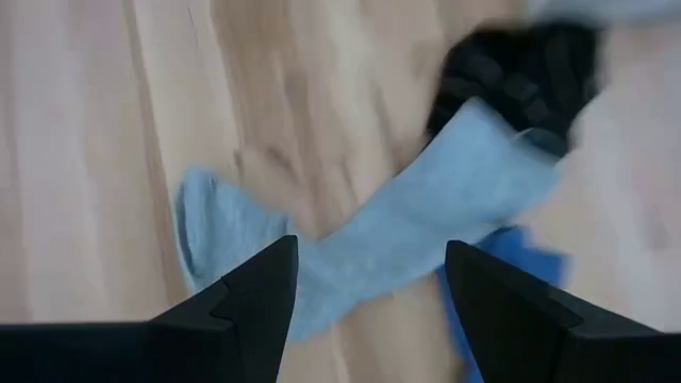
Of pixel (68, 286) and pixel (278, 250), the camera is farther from pixel (68, 286).
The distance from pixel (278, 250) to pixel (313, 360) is 16.2 cm.
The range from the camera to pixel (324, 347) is 22.6 cm.
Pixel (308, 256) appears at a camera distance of 22.1 cm.
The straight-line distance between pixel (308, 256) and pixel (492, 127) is 15.3 cm.
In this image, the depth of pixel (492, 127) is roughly 23.7 cm.
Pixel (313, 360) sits 22.4 cm from the camera.
